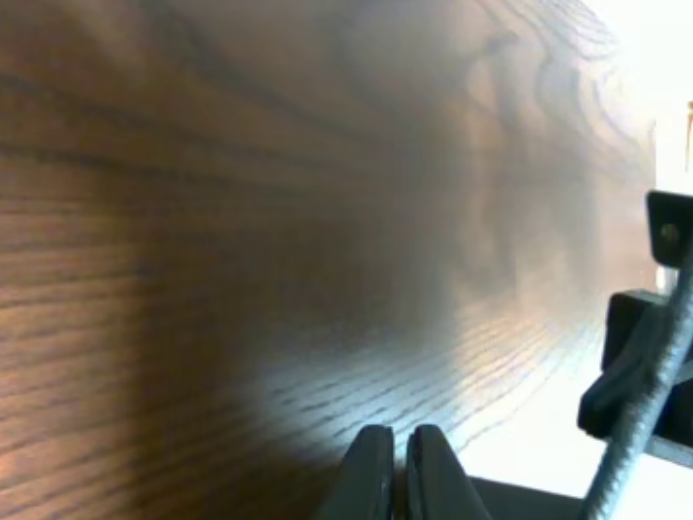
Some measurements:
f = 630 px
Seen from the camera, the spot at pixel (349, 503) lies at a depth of 69 millimetres.
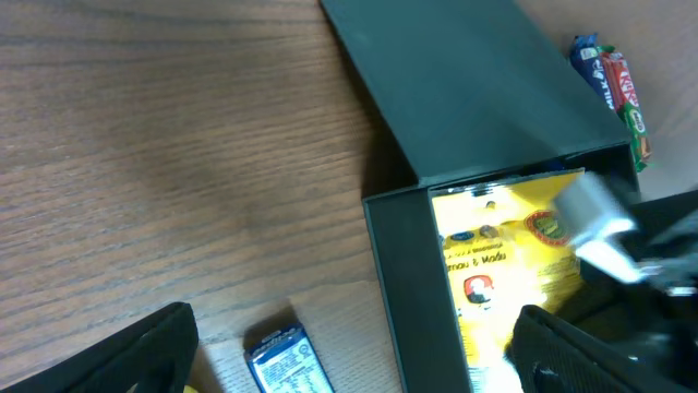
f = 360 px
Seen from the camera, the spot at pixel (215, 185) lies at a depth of 230 millimetres.
